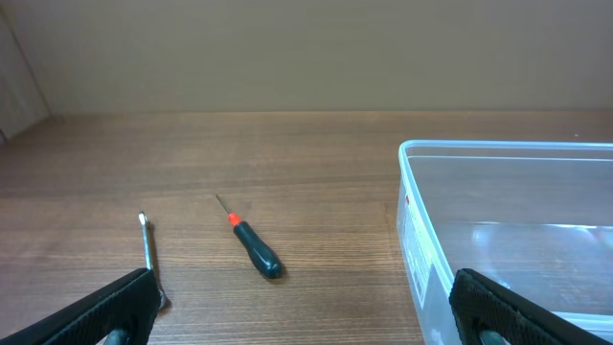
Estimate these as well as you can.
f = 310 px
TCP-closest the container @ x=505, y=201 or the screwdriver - The screwdriver.
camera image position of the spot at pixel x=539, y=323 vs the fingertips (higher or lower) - Lower.
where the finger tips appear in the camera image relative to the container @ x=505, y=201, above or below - Below.
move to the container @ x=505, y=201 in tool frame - Right: 21.1 cm / down: 9.9 cm / forward: 21.1 cm.
